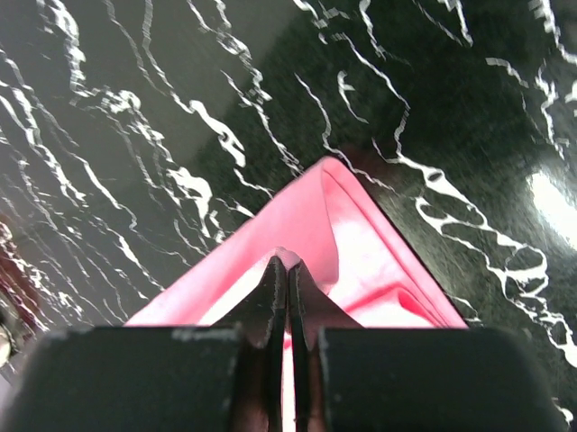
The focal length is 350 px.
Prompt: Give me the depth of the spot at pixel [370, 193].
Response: About 0.200 m

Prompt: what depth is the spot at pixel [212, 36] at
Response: About 0.204 m

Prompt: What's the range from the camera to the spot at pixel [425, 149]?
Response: About 0.177 m

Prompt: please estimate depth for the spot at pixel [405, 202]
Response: About 0.193 m

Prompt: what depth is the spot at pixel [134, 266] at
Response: About 0.341 m

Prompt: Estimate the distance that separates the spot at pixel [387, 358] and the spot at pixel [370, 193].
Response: About 0.173 m

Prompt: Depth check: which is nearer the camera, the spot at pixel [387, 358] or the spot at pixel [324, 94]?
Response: The spot at pixel [387, 358]

